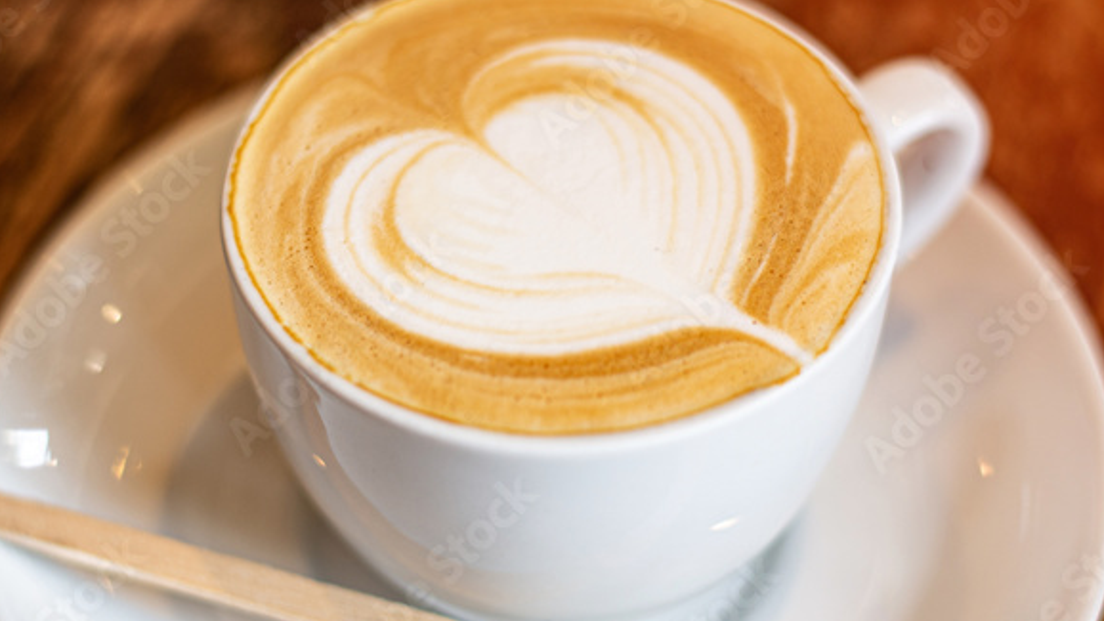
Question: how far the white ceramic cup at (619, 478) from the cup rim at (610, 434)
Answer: 6 mm.

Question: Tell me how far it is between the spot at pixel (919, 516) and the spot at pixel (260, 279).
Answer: 104 mm.

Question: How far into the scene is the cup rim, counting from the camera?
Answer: 227 mm.

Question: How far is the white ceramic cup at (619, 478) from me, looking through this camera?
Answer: 229 mm.

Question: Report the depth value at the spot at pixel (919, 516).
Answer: 277 mm.

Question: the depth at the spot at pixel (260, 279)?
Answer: 244 mm.

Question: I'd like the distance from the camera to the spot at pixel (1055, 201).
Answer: 328 mm.

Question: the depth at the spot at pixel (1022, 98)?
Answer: 343 mm.

